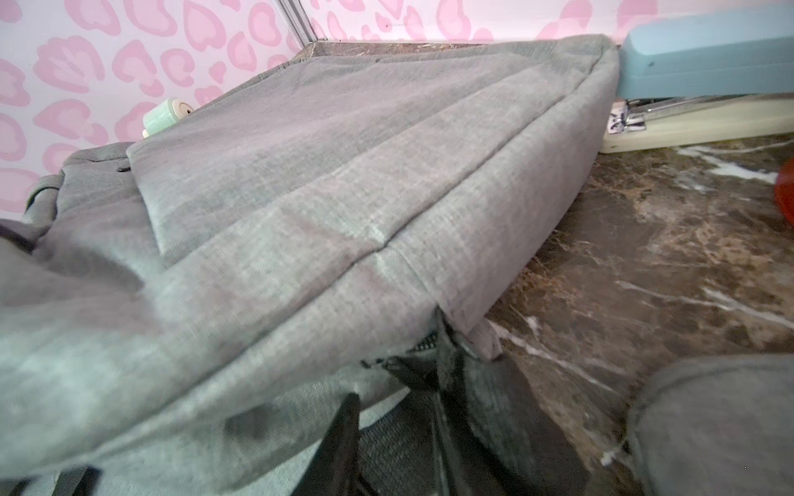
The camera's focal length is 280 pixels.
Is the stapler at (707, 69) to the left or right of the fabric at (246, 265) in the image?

right

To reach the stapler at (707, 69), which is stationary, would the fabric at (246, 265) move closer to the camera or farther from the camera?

farther

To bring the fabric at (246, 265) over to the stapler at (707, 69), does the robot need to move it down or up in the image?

up

